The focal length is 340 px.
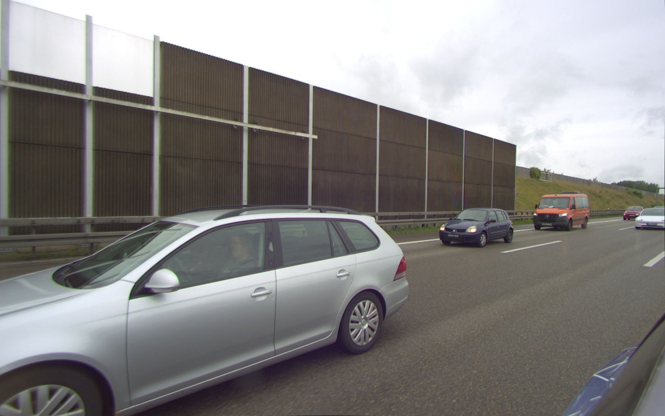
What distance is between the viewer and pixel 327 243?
178 inches

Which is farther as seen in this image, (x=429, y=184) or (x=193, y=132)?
(x=429, y=184)

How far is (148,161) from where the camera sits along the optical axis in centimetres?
1220

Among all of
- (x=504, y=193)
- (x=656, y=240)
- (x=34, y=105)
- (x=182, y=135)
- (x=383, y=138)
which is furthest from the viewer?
(x=504, y=193)

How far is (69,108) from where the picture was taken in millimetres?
10728

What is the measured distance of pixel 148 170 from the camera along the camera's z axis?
12.2 m

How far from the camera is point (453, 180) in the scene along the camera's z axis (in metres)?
25.4

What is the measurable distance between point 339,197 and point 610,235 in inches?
524

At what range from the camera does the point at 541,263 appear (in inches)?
345

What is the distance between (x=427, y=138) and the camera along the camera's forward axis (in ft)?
76.2

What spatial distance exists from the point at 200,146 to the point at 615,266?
13499mm

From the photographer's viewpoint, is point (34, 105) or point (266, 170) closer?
point (34, 105)

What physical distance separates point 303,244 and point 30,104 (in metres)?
10.6

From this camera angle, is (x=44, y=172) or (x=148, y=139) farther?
(x=148, y=139)

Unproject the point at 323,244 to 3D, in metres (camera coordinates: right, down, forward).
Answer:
(-0.06, 0.52, 4.59)

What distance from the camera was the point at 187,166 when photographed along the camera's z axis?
13063mm

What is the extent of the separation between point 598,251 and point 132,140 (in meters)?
16.0

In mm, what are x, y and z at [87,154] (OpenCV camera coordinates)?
(-7813, -1540, 11142)

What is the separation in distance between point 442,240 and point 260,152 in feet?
28.4

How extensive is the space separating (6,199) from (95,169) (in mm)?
2356

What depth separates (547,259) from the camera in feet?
30.8

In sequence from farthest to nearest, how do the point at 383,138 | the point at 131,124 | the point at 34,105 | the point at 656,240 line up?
the point at 383,138 → the point at 656,240 → the point at 131,124 → the point at 34,105

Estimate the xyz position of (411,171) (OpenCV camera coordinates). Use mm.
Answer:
(5346, -2012, 22108)
